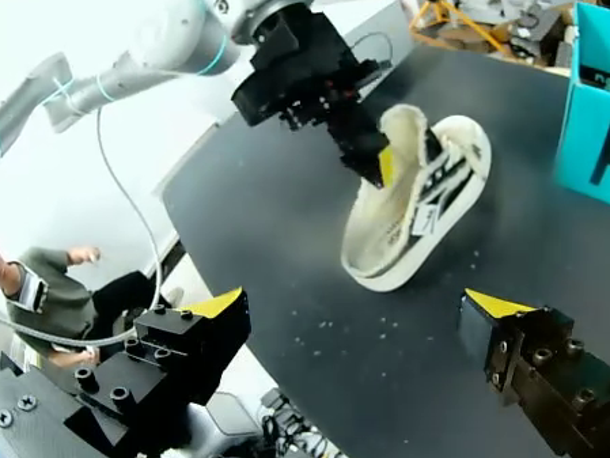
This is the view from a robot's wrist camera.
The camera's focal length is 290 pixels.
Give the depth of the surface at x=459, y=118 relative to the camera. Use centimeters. 31.2 centimeters
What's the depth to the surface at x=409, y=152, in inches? 11.1 inches
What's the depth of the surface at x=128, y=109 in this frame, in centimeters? 121.5 centimeters
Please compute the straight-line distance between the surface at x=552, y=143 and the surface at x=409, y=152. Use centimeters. 23.7 centimeters
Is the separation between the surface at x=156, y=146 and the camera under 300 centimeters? yes
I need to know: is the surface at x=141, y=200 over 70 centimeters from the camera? yes
